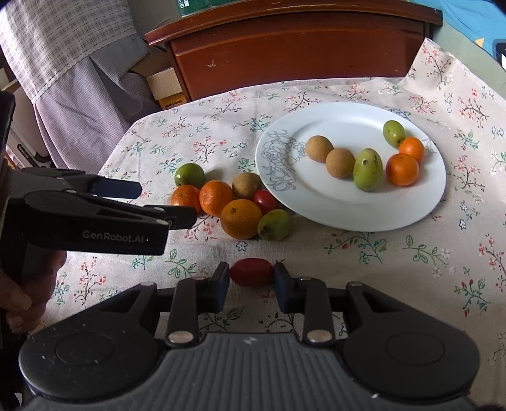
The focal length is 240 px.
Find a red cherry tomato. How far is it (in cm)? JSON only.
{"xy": [251, 272], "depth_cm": 14.2}
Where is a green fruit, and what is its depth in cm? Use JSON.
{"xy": [190, 174], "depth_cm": 23.8}
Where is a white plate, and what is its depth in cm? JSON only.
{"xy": [421, 209], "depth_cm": 16.0}
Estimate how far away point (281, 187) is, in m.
0.210
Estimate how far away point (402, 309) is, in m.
0.062
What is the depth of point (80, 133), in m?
0.485
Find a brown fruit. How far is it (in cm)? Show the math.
Pixel: (247, 185)
Opposite edges: (232, 184), (262, 187)
Size in pixels = √((262 - 232)² + (187 - 184)²) = 30 px
Real size ≈ 2.9 cm
Depth = focal length · real size / size in pixels = 240 · 2.9 / 30 = 23.2 cm
